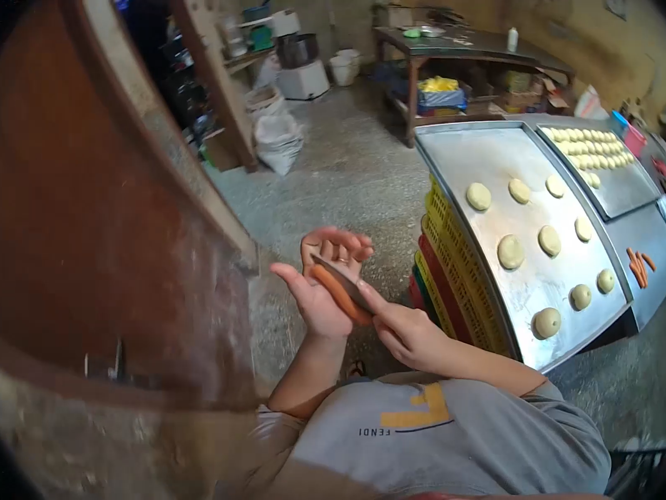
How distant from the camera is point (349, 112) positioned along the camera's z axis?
2232 mm

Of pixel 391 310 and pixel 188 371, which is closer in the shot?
pixel 391 310

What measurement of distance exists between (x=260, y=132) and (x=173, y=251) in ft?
4.718

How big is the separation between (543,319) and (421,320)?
1.032ft

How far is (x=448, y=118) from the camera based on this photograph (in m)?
2.050

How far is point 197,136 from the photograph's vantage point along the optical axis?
2164 millimetres

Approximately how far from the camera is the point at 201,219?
3.545 feet

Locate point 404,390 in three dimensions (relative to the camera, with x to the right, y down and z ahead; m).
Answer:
(0.082, 0.166, 0.260)

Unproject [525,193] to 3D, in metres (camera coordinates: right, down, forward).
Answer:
(0.494, -0.144, 0.513)

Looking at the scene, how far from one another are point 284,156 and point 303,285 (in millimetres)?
1958

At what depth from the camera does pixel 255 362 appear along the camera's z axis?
1.371 m

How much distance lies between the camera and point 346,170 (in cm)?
196.5

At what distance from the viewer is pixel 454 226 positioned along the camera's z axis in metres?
0.619

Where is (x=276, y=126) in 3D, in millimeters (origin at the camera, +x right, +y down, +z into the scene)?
(-502, -1067, 2009)

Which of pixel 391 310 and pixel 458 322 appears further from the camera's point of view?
pixel 458 322

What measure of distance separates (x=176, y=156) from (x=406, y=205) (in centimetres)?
143.6

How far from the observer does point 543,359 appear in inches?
13.09

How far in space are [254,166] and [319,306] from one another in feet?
6.958

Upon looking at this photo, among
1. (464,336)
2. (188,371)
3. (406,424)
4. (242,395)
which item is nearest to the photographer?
(406,424)

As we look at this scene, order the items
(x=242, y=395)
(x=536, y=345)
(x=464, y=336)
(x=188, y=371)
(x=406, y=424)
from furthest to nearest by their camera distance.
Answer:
1. (x=242, y=395)
2. (x=188, y=371)
3. (x=464, y=336)
4. (x=536, y=345)
5. (x=406, y=424)

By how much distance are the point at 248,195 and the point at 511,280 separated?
6.610 ft

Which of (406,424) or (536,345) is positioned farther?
(536,345)

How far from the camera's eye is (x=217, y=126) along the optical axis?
6.615ft
